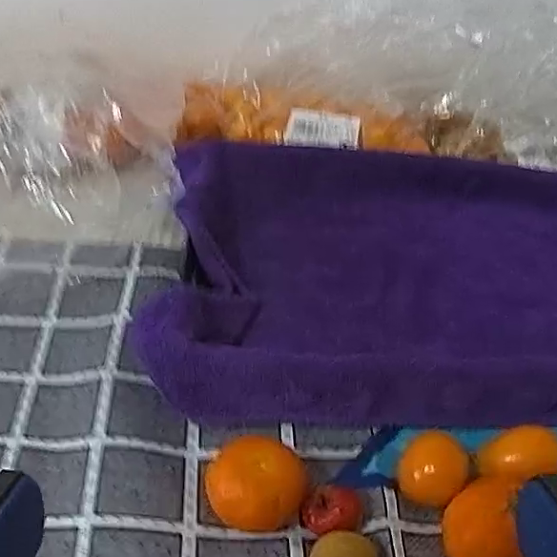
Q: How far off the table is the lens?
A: 8.4 inches
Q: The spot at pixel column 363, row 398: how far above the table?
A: 0.7 inches
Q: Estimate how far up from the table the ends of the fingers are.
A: 4.0 inches
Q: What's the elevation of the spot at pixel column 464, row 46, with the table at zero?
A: 3.6 inches
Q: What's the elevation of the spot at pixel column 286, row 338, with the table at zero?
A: 0.0 inches
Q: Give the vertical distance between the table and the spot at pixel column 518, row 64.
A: 3.5 inches
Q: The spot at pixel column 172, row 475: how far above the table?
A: 0.0 inches
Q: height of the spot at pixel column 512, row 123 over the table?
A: 1.9 inches
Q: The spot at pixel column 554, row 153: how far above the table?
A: 1.5 inches
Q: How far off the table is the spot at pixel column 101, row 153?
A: 1.5 inches
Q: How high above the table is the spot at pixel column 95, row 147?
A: 1.6 inches
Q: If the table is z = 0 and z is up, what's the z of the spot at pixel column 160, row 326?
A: 1.4 inches
